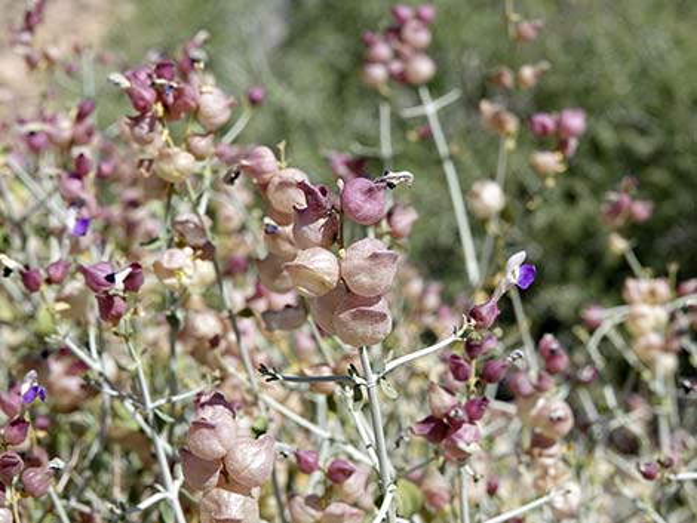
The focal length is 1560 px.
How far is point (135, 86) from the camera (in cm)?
51.5
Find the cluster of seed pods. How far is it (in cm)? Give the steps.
Pixel: (325, 251)
Endpoints: (264, 147), (375, 342)
Size in pixels = √((375 - 264)² + (342 - 147)²) = 224 px
Real size ≈ 6.1 cm
Depth = focal length × real size / size in pixels = 1560 × 6.1 / 224 = 42.5 cm
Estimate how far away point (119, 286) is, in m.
0.485
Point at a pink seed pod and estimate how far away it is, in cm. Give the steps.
Pixel: (362, 320)
Endpoints: (332, 322), (390, 319)
Size in pixels = √((390 - 332)² + (322 - 319)²) = 58 px
Real size ≈ 1.6 cm
Depth = focal length × real size / size in pixels = 1560 × 1.6 / 58 = 43.0 cm
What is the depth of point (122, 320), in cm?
51.6
